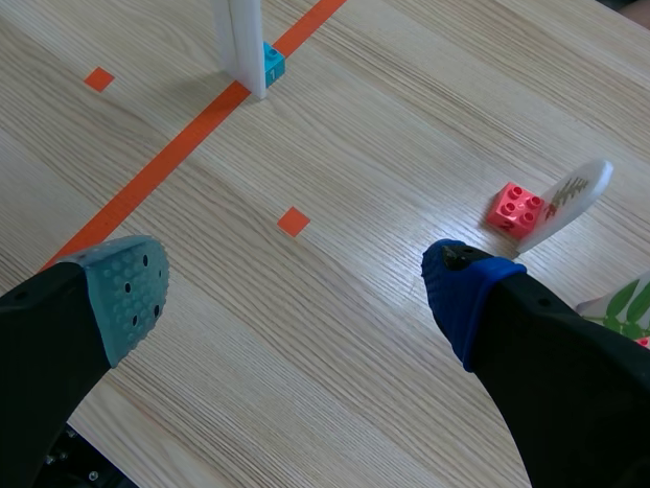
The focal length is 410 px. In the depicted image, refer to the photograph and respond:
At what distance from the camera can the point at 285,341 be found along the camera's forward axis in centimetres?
30.5

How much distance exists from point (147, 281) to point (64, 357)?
0.104ft

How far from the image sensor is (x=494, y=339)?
0.300 feet

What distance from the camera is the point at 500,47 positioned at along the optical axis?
41.0 cm

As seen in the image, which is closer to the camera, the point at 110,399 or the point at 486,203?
the point at 110,399

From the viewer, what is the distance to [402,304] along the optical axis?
32.0cm

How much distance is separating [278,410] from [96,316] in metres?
0.220

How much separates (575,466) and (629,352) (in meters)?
0.024

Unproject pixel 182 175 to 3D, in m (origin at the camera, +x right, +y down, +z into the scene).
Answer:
(-0.118, -0.057, 0.340)

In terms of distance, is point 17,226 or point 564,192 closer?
point 564,192

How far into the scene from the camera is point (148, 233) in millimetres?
323

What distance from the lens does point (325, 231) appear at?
0.335 m

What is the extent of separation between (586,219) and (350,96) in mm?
238

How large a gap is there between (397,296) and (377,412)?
87 millimetres

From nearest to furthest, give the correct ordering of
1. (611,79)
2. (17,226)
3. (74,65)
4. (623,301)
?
(623,301) < (17,226) < (74,65) < (611,79)

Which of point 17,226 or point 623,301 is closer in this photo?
point 623,301

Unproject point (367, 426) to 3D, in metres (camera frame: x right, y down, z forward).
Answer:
(0.030, 0.131, 0.291)

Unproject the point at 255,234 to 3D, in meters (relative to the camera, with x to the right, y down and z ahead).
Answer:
(-0.055, -0.008, 0.329)

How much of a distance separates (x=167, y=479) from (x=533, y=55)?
1.618 feet

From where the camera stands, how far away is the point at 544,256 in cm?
33.7

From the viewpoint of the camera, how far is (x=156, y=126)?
0.352 m

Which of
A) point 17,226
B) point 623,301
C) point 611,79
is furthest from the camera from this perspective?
point 611,79

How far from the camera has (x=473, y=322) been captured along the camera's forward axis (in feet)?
0.317
